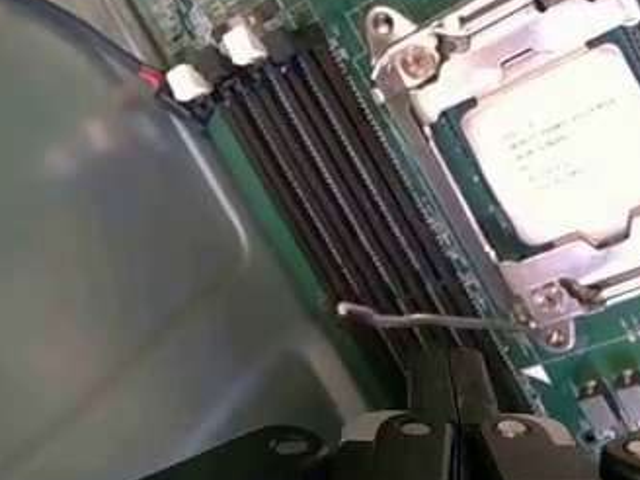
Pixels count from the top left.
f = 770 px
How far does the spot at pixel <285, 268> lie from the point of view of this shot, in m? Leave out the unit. 0.232
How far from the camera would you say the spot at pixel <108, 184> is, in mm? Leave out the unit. 192
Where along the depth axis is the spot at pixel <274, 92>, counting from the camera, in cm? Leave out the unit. 20.8
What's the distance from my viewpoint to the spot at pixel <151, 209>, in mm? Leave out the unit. 200
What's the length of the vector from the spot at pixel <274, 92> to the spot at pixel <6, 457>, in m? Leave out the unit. 0.109
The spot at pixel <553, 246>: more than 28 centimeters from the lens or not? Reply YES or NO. NO
